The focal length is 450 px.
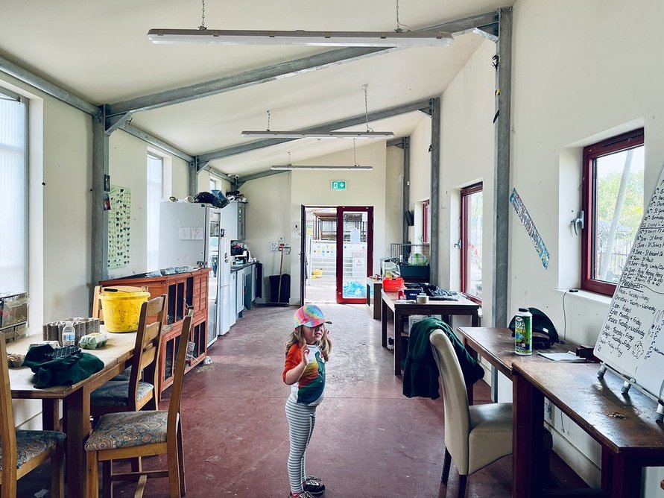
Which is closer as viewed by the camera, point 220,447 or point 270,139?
point 220,447

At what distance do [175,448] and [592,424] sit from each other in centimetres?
179

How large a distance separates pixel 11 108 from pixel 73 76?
1.61 feet

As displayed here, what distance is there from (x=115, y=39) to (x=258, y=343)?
4016mm

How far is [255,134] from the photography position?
530cm

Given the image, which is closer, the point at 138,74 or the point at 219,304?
the point at 138,74

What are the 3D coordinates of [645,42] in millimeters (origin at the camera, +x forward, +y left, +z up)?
(2174, -1522, 1003)

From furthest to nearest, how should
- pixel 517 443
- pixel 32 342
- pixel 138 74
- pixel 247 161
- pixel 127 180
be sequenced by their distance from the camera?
pixel 247 161
pixel 127 180
pixel 138 74
pixel 32 342
pixel 517 443

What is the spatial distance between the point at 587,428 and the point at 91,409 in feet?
8.16

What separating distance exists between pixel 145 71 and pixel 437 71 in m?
3.28

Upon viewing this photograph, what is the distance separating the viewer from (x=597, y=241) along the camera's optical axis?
2906 millimetres

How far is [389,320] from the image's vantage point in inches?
299

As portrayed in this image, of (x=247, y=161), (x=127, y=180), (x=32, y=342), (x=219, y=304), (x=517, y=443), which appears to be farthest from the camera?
(x=247, y=161)

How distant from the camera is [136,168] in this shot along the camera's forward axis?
4930 millimetres

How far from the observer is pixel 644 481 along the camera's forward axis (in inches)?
83.5

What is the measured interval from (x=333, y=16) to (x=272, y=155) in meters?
4.89

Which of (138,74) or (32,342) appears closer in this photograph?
(32,342)

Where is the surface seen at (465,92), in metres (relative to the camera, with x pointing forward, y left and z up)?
(5.09, -1.52, 1.77)

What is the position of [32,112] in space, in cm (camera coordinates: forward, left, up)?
(338, 226, 103)

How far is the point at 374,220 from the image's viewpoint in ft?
30.1

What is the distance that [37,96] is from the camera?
3.32m

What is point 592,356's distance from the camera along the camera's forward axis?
232cm

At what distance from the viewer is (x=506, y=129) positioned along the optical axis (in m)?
3.82
